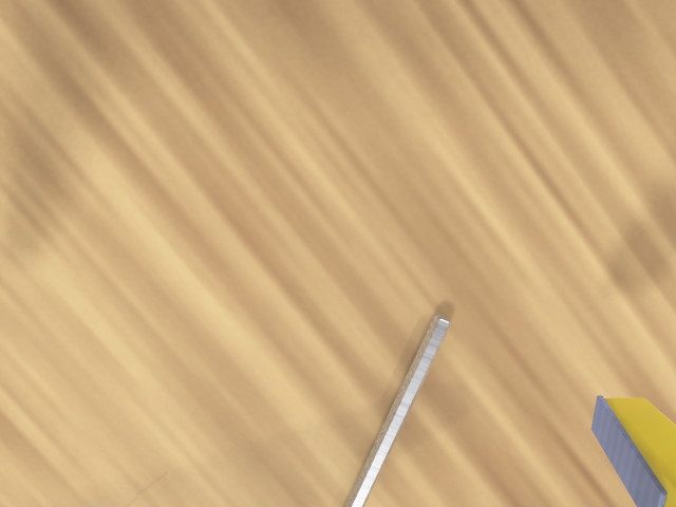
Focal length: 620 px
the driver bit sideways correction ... 2.1 centimeters right
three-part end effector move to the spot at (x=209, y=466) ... 1.2 centimeters left, 2.3 centimeters down and 1.6 centimeters forward
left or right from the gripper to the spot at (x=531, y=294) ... Right
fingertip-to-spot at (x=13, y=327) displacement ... 4.6 centimeters left, 0.1 centimeters up and 2.3 centimeters forward
